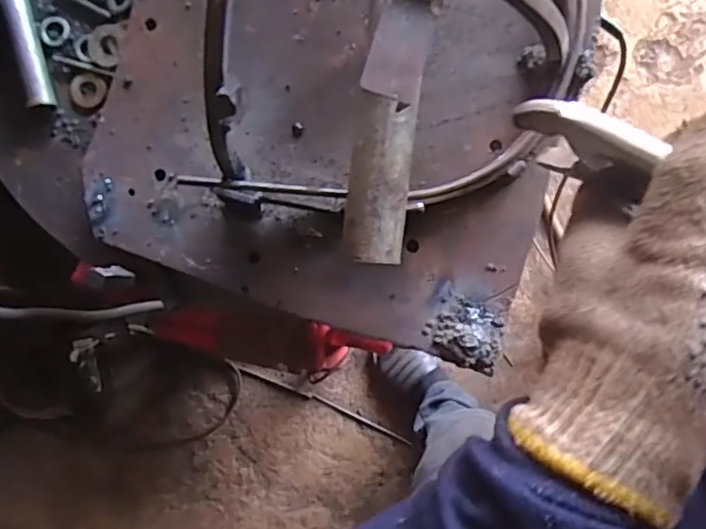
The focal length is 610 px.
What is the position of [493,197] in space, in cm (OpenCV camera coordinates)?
(8.4, -4.0, 36.2)

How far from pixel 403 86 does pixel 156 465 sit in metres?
1.114

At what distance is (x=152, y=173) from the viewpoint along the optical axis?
382 mm

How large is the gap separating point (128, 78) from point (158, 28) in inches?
1.45

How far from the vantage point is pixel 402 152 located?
32.1 cm

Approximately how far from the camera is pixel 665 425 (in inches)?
7.81

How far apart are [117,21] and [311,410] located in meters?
0.899

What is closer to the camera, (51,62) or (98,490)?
(51,62)

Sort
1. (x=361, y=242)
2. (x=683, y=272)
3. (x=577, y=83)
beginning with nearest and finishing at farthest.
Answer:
(x=683, y=272) < (x=361, y=242) < (x=577, y=83)

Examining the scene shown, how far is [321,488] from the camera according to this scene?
3.875ft

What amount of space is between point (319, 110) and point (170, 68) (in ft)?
0.327

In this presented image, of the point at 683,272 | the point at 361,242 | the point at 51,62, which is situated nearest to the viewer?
the point at 683,272

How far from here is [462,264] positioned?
0.365 metres

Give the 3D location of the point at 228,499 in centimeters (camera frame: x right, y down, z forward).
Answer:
(-24.4, 45.8, 118.5)

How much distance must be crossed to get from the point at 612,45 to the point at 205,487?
3.898 ft

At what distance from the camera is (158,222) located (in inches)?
15.06

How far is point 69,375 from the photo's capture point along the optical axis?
1.174m

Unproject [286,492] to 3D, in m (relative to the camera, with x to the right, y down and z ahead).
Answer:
(-0.132, 0.451, 1.201)

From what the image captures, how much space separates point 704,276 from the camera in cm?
19.4

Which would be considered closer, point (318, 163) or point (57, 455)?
point (318, 163)

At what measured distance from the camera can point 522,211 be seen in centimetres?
36.4

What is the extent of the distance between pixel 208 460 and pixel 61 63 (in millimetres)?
950

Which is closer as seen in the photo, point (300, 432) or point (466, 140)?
point (466, 140)
